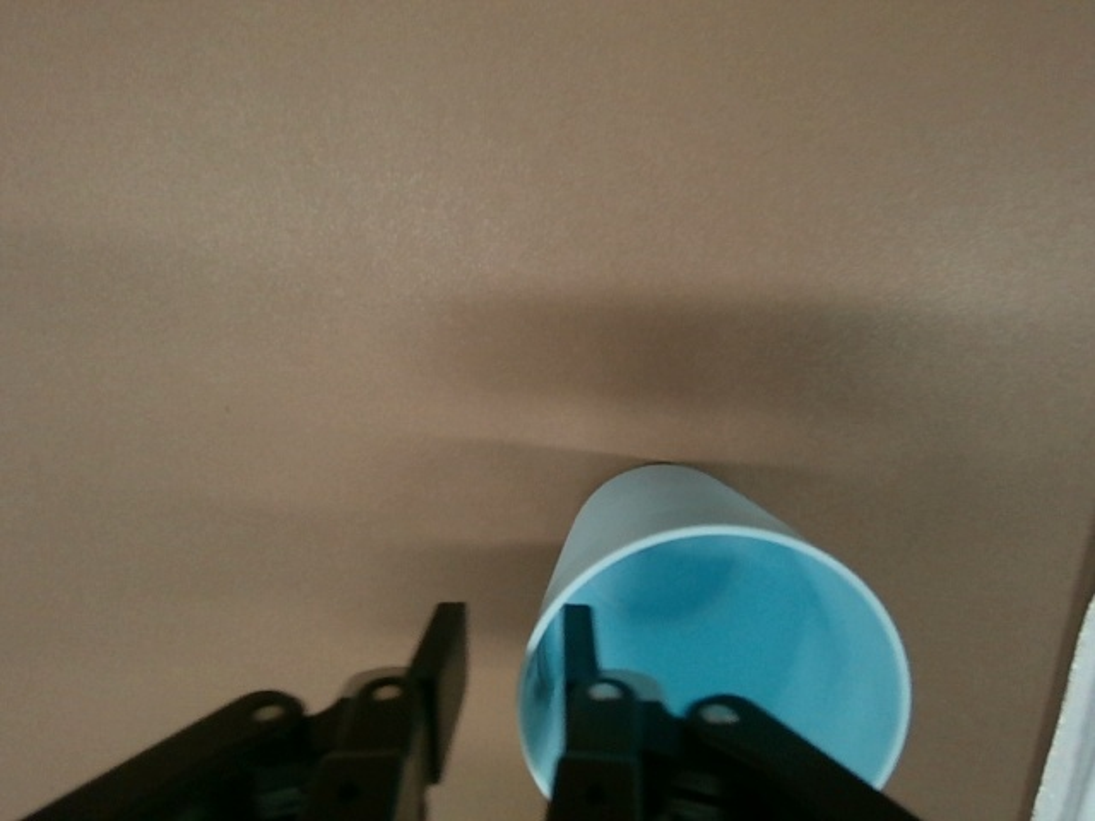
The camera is 197 millimeters above the tabletop.
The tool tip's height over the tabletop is 47 millimeters.
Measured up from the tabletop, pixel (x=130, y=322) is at 0 millimeters.
